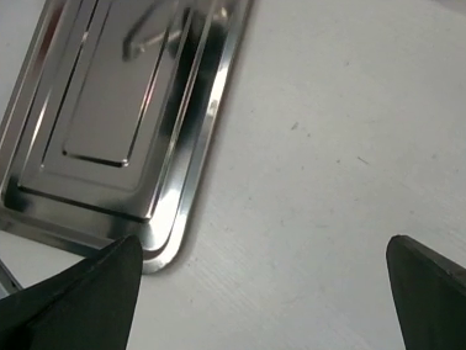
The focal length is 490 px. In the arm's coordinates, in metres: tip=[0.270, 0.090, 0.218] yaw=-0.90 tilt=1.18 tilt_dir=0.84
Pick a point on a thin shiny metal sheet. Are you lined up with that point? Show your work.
Thin shiny metal sheet: at (98, 159)
Where the gripper would land if it went straight down: (381, 270)
Offset right in the image ~ -0.261 m
Offset up in the image ~ 0.110 m
Image right, in the arm's axes = (cos(yaw), sin(yaw)) = (cos(-0.90), sin(-0.90)) = (0.622, -0.783)
Image up, in the arm's axes = (-sin(yaw), cos(yaw)) = (0.783, 0.622)
Move = offset right * image right + offset up * image up = -0.261 * (0.622, -0.783) + 0.110 * (0.783, 0.622) = (-0.076, 0.273) m
Goal = tip + move = (0.270, 0.090) + (-0.076, 0.273) = (0.194, 0.363) m
Length of the move = sqrt((-0.076)**2 + 0.273**2) = 0.283 m
Lined up (within 0.02 m)? 0.283 >= 0.02, so no
